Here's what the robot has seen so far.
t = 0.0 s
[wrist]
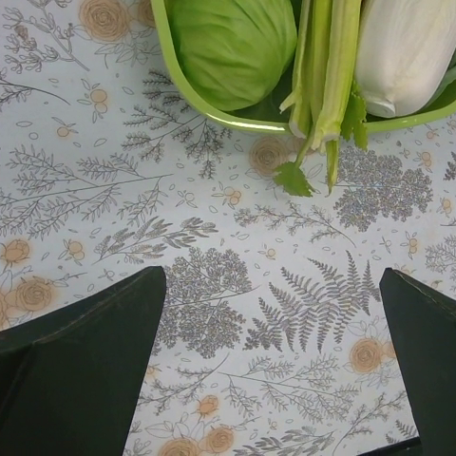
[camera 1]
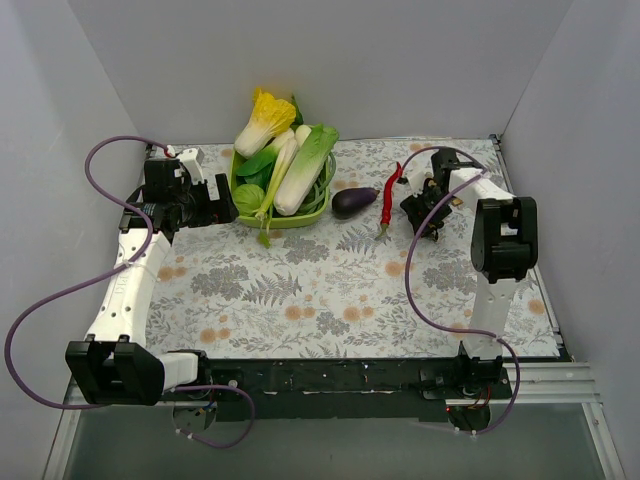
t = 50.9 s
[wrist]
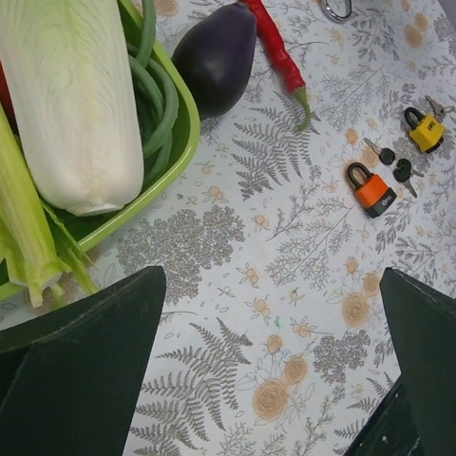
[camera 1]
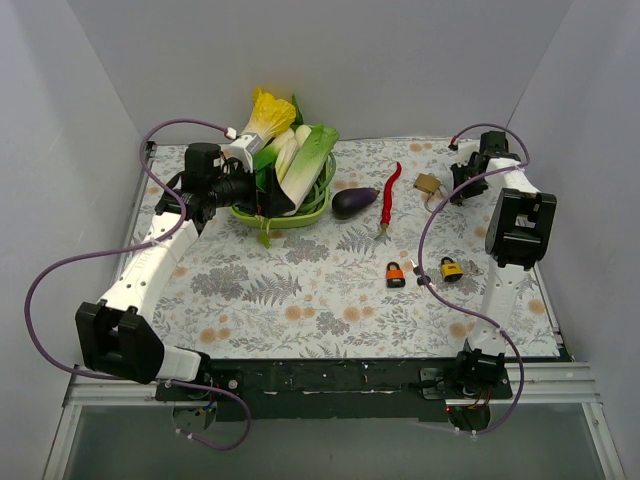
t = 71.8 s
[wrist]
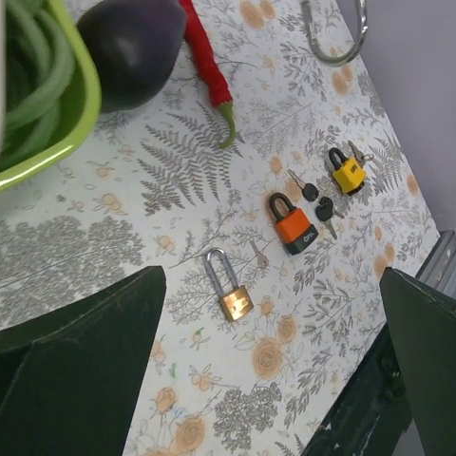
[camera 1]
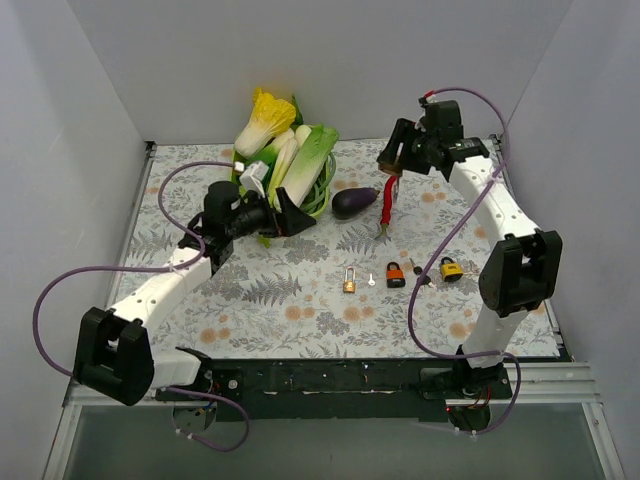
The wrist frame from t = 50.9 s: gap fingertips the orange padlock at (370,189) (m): 0.352
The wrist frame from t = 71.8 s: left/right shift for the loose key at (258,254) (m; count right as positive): -0.019
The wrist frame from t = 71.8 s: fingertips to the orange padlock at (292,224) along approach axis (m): 0.201
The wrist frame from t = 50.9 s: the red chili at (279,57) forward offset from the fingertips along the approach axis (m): 0.363
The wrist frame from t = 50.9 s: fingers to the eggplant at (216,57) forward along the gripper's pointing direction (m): 0.263
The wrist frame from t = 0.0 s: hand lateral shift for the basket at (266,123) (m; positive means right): -0.007
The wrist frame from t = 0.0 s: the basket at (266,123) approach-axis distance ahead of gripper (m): 0.155
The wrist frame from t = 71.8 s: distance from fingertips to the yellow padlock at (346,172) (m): 0.394
